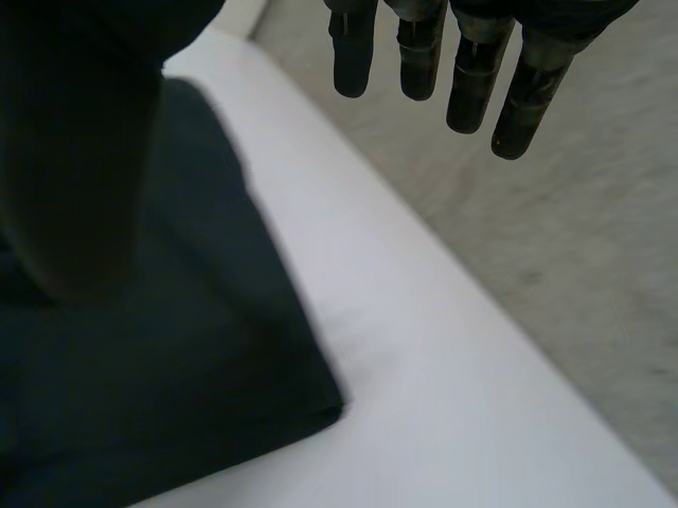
Pixel (537, 253) lies at roughly 0.643 m from the camera.
Looking through the camera, pixel (565, 187) is about 0.612 m away.
As for pixel (374, 385) and pixel (587, 54), the farther away is pixel (587, 54).
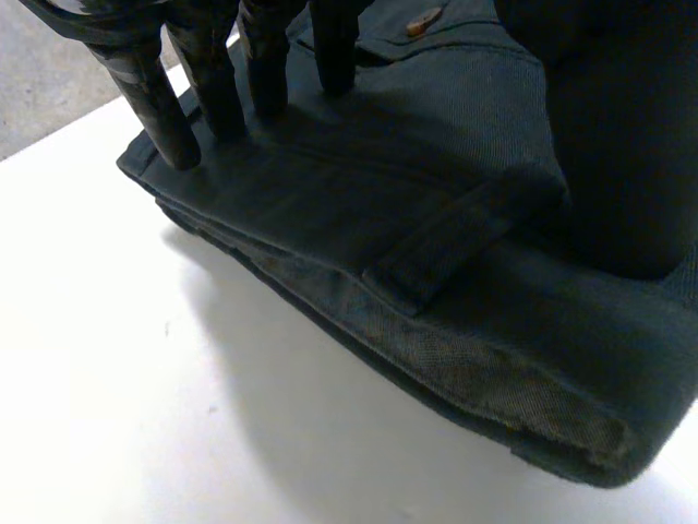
Pixel (49, 78) lies at roughly 0.519 m from the camera.
Looking through the camera, pixel (92, 69) is about 0.539 m away.
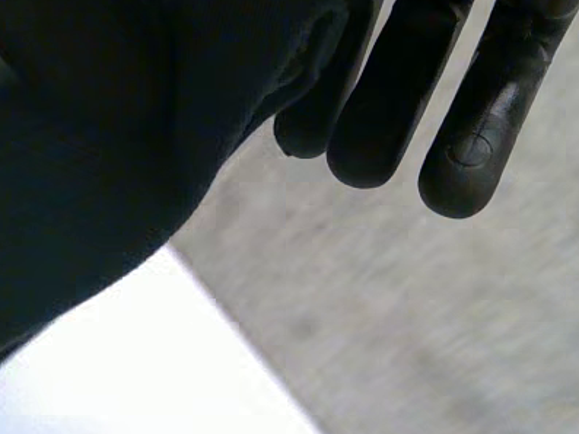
Pixel (222, 184) lies at roughly 0.728 m from the camera.
Looking through the camera, pixel (13, 361) is about 0.490 m away.
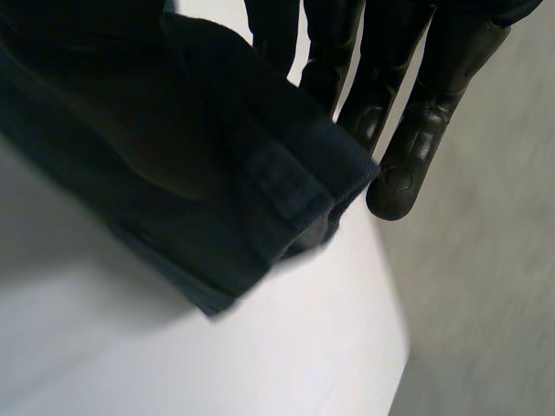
Pixel (515, 282) lies at roughly 0.576 m from the camera.
Looking through the camera, pixel (445, 385) is about 0.675 m away.
